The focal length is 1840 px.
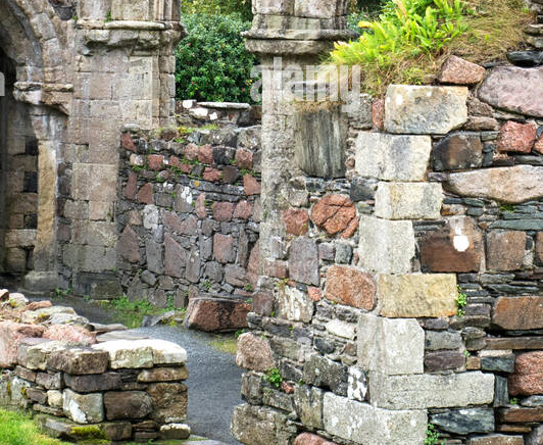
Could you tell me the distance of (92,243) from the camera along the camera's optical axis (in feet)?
60.1

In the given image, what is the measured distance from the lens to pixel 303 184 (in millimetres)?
9047

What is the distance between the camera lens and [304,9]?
15771 millimetres

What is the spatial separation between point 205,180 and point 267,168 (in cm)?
128

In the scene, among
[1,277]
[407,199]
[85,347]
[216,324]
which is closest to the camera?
[407,199]

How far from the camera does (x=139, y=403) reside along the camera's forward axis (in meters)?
11.4

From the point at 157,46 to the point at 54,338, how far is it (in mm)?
6856

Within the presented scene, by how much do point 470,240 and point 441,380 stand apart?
65 centimetres

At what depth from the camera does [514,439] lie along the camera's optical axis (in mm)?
8445

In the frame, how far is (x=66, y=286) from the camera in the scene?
18.7 m

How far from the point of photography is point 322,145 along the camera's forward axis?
8888mm

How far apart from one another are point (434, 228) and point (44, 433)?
380cm

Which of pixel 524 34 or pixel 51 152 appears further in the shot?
pixel 51 152

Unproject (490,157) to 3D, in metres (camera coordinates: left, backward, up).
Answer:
(-1.00, -8.37, 0.29)

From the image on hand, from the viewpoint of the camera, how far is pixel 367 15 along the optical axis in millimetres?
29880

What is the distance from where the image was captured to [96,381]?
1126cm

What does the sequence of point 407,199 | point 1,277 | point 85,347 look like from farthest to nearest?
1. point 1,277
2. point 85,347
3. point 407,199

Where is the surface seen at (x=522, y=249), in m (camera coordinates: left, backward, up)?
(-1.15, -8.43, -0.12)

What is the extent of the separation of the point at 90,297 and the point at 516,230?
1032 centimetres

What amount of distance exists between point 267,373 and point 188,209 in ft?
25.8

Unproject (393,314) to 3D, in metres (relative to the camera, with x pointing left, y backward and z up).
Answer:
(-0.55, -8.34, -0.42)

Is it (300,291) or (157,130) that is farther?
(157,130)

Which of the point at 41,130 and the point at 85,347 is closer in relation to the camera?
the point at 85,347
